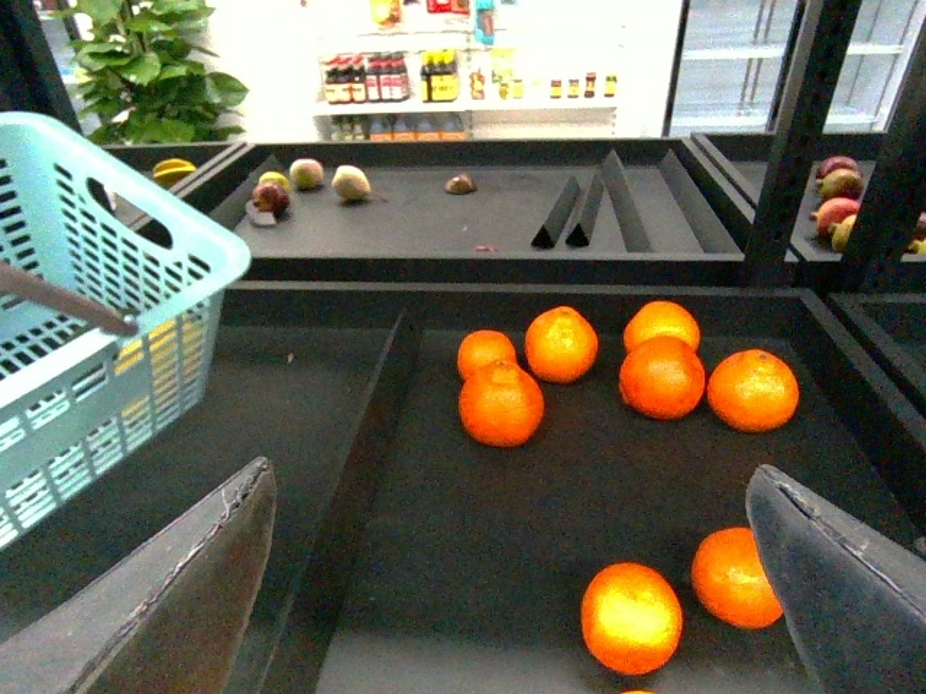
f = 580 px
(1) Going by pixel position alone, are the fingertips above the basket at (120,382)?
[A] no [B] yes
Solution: [A]
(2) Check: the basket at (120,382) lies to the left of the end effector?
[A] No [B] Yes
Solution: [B]
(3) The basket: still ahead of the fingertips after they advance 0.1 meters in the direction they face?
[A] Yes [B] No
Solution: [A]
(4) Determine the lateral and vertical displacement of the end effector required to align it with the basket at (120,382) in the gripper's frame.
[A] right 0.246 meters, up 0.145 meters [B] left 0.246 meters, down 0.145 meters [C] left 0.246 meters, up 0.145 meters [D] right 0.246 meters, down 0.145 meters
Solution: [B]
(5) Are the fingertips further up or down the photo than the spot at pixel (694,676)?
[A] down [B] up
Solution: [B]
